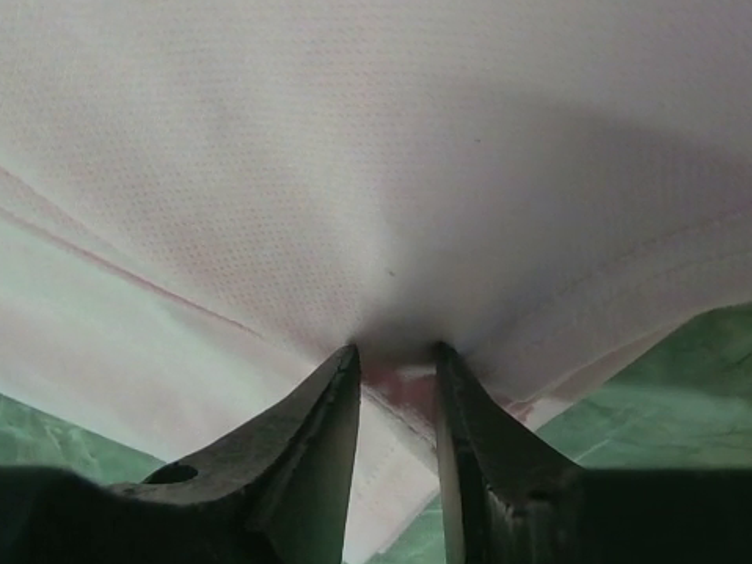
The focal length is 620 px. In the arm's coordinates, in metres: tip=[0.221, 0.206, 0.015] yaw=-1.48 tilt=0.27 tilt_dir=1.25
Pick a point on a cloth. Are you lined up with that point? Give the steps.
Cloth: at (214, 146)
Spot straight below the gripper: (398, 353)
Gap right in the image ≈ -0.040 m
Gap up in the image ≈ 0.049 m
Image right, in the arm's axes = (cos(yaw), sin(yaw)) = (cos(-1.48), sin(-1.48)) = (0.091, -0.996)
Image up, in the arm's axes = (-sin(yaw), cos(yaw)) = (0.996, 0.091)
Move = gap right × image right + gap up × image up = -0.040 × (0.091, -0.996) + 0.049 × (0.996, 0.091) = (0.045, 0.044) m
New position = tip + move = (0.221, 0.206) + (0.045, 0.044) = (0.266, 0.250) m
Distance to move = √(0.045² + 0.044²) = 0.063 m
Lined up (within 0.02 m)? 0.063 ≥ 0.02, so no
